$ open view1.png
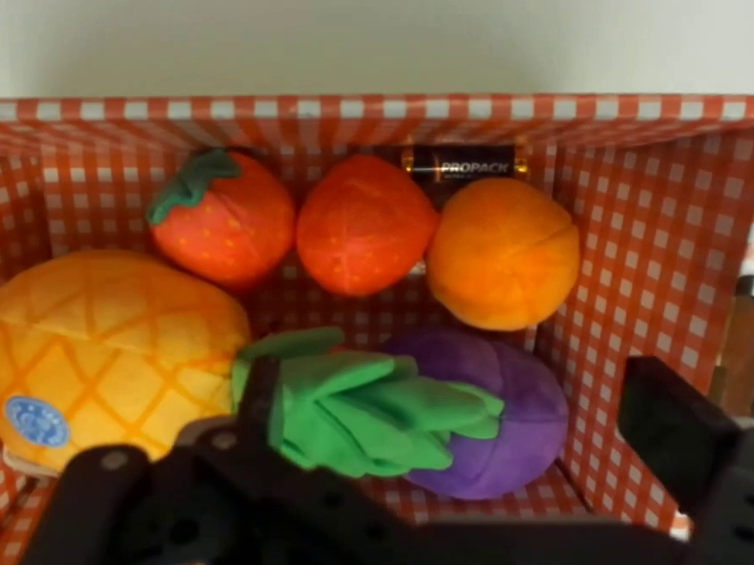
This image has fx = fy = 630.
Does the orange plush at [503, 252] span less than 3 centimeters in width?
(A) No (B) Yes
A
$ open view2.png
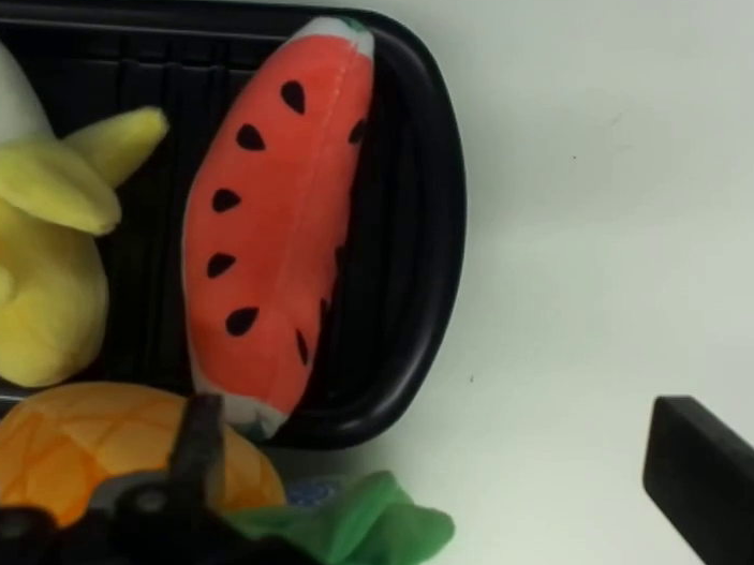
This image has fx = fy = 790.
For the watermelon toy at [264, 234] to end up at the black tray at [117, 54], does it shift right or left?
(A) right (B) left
B
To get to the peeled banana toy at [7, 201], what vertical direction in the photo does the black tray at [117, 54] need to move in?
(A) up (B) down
B
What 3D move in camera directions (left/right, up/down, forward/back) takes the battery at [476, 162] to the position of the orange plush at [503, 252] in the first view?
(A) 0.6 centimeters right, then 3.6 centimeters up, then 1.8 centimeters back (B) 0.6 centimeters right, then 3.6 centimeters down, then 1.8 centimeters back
B
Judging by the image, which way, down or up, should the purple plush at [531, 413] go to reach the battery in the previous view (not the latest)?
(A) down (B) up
B
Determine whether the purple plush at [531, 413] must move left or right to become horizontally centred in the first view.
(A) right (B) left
B
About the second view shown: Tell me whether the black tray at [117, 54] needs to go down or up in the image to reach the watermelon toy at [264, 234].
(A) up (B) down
B
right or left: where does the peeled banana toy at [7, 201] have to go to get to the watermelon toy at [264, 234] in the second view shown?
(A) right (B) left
A
